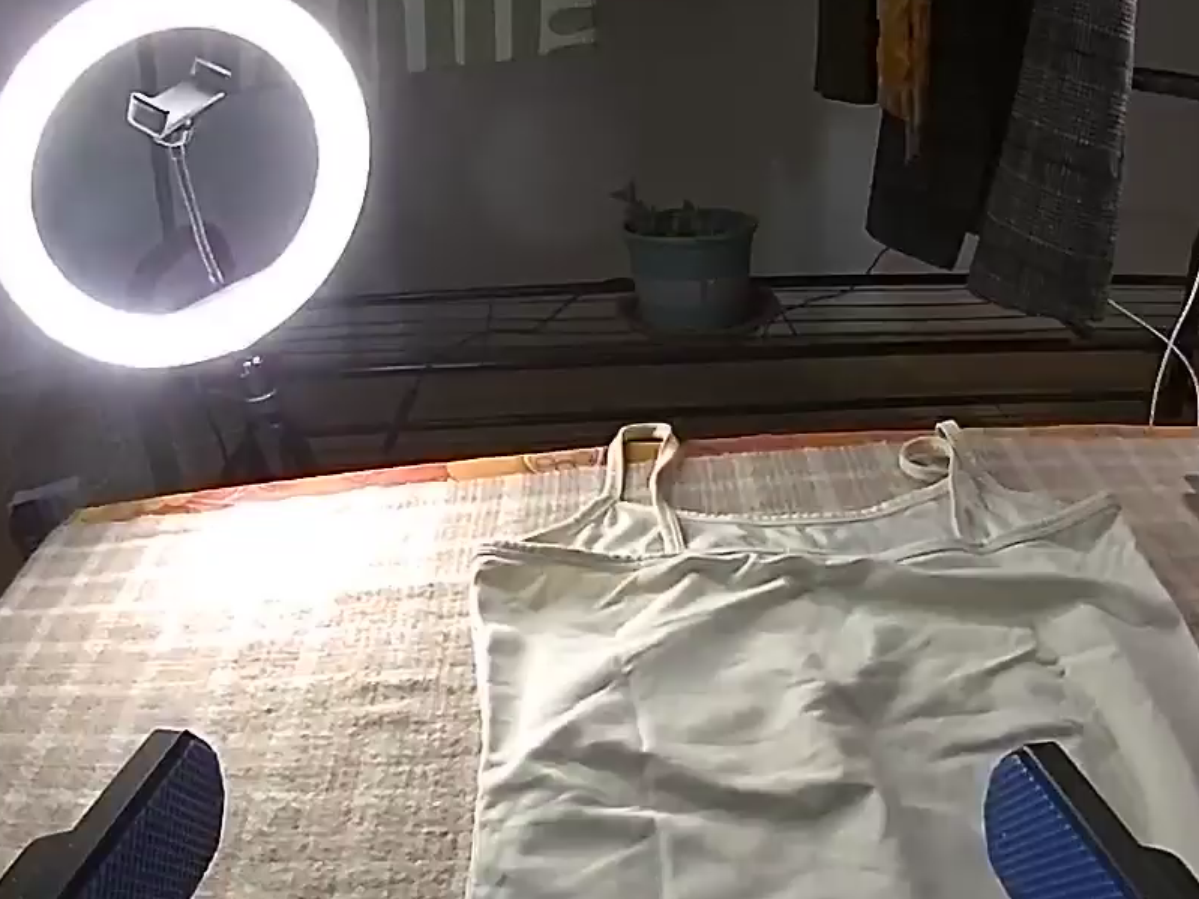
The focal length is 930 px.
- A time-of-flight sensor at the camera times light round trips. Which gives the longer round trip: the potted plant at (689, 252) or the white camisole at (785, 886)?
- The potted plant.
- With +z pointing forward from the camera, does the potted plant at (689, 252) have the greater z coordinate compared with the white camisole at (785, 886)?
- Yes.
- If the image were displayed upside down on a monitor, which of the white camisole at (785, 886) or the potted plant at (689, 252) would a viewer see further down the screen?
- The potted plant.
